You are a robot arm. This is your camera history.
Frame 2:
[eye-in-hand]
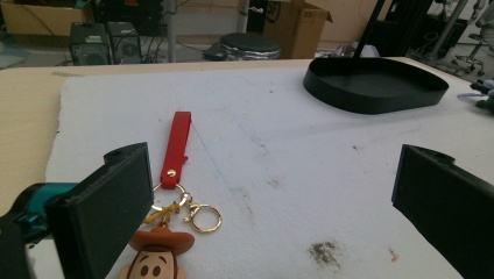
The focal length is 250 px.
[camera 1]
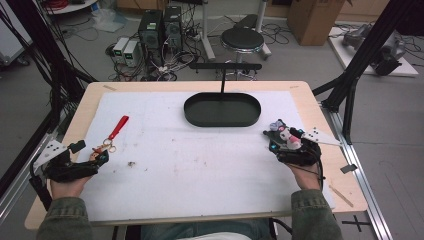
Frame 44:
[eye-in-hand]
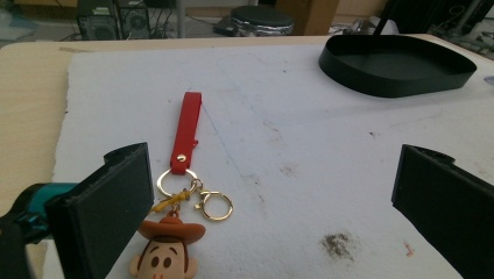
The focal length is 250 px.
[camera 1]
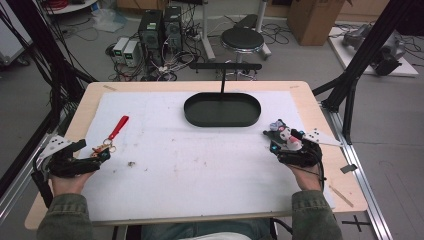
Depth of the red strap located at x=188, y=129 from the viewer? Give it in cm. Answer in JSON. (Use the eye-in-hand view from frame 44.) {"answer_cm": 24}
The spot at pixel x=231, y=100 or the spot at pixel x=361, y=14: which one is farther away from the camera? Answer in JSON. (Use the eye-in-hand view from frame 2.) {"answer": "spot at pixel x=361, y=14"}
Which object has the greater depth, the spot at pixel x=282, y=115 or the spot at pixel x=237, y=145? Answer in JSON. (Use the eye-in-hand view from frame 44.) {"answer": "spot at pixel x=282, y=115"}
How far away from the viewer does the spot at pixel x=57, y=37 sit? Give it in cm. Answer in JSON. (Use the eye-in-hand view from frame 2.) {"answer_cm": 188}
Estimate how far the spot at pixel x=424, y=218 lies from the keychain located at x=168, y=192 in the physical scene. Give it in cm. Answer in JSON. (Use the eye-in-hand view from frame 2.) {"answer_cm": 18}
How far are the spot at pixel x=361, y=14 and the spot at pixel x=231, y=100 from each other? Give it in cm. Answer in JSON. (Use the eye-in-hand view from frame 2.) {"answer_cm": 263}
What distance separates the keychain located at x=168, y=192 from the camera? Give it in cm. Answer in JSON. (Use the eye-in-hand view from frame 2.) {"answer_cm": 21}
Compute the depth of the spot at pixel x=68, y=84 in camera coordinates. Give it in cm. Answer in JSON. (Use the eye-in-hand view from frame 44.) {"answer_cm": 28}
